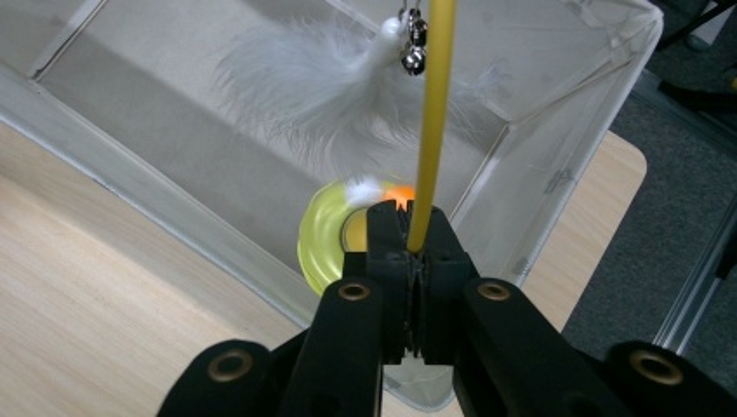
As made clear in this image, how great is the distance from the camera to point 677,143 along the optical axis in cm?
110.8

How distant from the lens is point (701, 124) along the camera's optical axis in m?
1.116

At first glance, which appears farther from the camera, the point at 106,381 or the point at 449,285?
the point at 106,381

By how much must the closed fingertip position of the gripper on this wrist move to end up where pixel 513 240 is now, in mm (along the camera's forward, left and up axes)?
(127, -83, -14)

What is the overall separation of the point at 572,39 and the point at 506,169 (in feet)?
0.396

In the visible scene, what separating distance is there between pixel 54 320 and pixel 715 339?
4.826 feet

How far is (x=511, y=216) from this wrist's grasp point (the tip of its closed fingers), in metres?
0.180

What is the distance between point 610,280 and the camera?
105.3 cm

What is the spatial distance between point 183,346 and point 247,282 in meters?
0.239

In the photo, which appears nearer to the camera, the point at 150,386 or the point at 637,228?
the point at 150,386

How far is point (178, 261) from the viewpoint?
0.388m

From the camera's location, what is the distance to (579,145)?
0.232 meters

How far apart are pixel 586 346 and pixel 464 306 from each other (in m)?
1.183

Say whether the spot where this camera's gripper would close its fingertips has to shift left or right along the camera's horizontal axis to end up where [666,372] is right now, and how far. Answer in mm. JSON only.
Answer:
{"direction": "right", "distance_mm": 36}

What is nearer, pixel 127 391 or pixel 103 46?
pixel 127 391

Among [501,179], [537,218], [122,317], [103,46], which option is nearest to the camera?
[537,218]

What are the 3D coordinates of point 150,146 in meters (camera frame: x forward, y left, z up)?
(0.392, 0.227, 0.064)

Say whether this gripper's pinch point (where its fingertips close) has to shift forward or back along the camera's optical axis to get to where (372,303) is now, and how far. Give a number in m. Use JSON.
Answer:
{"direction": "back", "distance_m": 0.041}

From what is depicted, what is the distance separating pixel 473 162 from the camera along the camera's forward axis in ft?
1.346

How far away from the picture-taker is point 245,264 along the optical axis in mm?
250

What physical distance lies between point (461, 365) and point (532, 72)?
326mm

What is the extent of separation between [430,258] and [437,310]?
1.1cm

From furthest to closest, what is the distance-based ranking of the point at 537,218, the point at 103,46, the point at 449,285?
the point at 103,46 → the point at 537,218 → the point at 449,285

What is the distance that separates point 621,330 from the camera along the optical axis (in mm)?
1042

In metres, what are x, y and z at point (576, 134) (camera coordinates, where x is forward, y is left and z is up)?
(0.245, -0.136, 0.048)

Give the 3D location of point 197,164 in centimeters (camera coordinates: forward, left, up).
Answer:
(39.2, 17.8, 4.6)

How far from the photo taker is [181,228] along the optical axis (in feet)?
0.702
